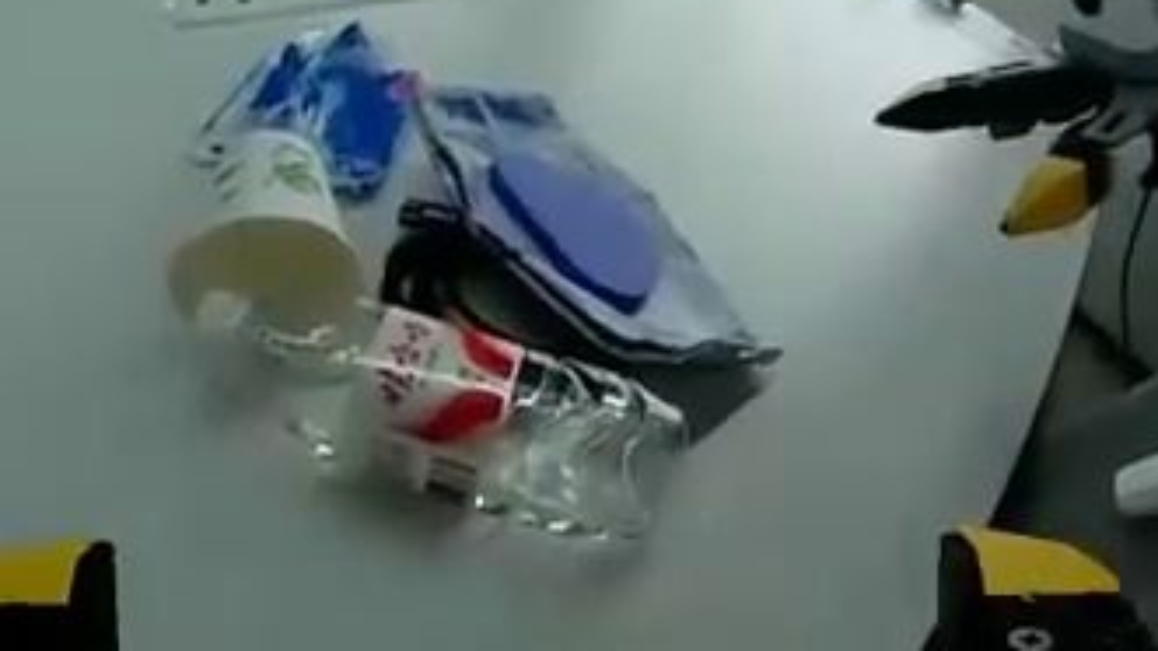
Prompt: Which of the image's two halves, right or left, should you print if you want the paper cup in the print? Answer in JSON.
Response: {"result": "left"}

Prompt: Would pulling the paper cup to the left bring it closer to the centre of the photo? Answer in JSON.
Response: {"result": "no"}

